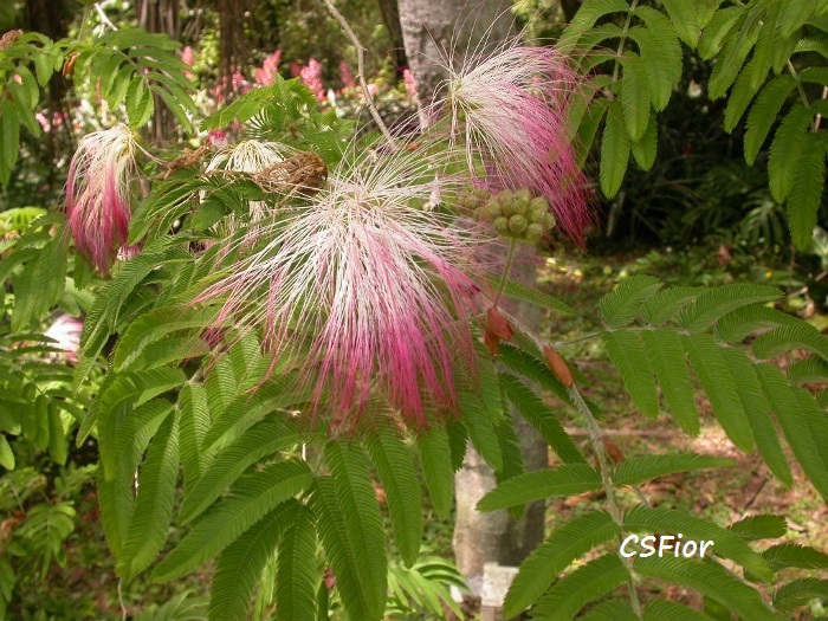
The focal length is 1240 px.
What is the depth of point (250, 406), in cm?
31.2
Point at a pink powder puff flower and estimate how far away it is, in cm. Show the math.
Location: (364, 292)
Endpoints: (353, 427), (372, 153)
Size in the image = √((372 - 353)² + (427 - 153)²) = 275 px
Physical size ≈ 7.1 cm
Depth = focal length · physical size / size in the image = 1240 · 7.1 / 275 = 32.0 cm
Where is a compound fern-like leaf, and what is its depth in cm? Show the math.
Location: (542, 486)
Endpoints: (478, 503), (597, 473)
Size in the image = √((597 - 478)² + (503 - 473)²) = 123 px
Physical size ≈ 3.1 cm
Depth = focal length · physical size / size in the image = 1240 · 3.1 / 123 = 31.3 cm
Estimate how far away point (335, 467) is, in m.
0.307
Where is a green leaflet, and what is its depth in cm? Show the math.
Location: (153, 502)
Endpoints: (131, 576), (175, 414)
Size in the image = √((175 - 131)² + (576 - 414)²) = 168 px
Physical size ≈ 4.3 cm
Depth = focal length · physical size / size in the image = 1240 · 4.3 / 168 = 31.7 cm
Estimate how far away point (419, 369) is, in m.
0.309
